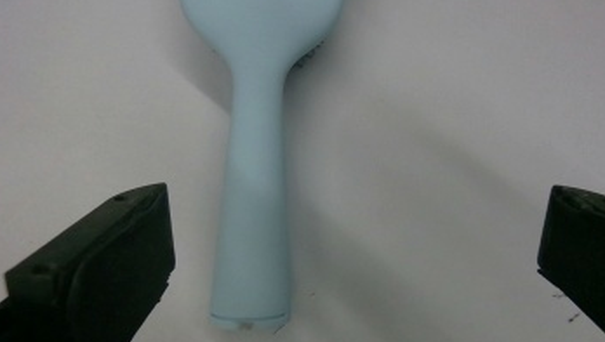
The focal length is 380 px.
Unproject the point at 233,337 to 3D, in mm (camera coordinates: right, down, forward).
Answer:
(-28, 69, 158)

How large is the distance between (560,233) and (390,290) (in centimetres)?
9.2

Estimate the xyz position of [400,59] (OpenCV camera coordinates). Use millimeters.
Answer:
(49, -55, 186)

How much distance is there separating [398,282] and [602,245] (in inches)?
3.90

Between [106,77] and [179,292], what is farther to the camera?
[106,77]

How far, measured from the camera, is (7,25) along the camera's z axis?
0.194 meters

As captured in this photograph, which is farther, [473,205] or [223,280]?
[473,205]

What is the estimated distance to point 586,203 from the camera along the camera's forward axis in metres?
0.073

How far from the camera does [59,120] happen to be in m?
0.181

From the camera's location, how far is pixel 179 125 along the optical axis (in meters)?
0.180

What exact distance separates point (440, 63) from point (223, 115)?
0.110 metres

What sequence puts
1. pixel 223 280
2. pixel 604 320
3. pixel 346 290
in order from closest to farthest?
pixel 604 320 < pixel 223 280 < pixel 346 290

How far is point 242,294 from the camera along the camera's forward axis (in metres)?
0.133

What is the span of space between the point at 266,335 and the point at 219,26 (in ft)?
0.421

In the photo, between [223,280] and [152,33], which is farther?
[152,33]

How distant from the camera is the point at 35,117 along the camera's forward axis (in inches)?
7.17

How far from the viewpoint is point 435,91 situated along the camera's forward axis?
0.181 meters

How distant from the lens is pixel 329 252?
165 millimetres

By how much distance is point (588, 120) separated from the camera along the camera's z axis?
176 millimetres

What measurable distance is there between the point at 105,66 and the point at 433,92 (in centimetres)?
16.0

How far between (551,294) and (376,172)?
0.304 feet

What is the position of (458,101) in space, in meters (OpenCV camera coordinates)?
(0.076, -0.034, 0.180)

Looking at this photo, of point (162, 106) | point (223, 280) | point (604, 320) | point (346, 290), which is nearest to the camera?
point (604, 320)
